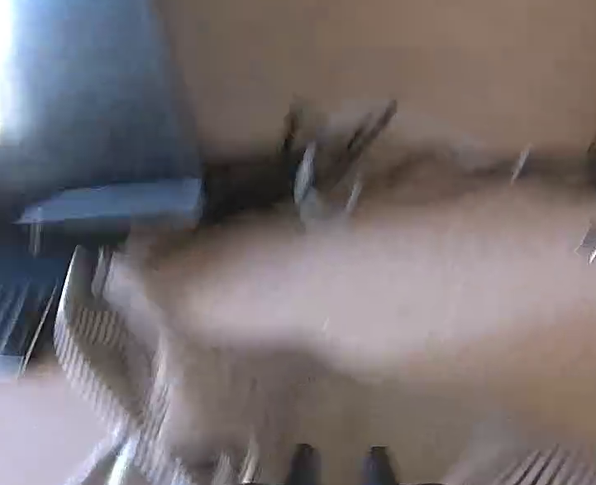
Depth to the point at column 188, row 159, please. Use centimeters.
38.0 centimeters
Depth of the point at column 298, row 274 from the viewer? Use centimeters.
44.5 centimeters
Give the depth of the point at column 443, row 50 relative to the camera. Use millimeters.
480 millimeters
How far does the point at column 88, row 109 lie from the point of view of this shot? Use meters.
0.397 meters
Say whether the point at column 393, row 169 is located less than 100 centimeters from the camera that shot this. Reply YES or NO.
YES
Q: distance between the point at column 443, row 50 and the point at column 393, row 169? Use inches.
4.4 inches
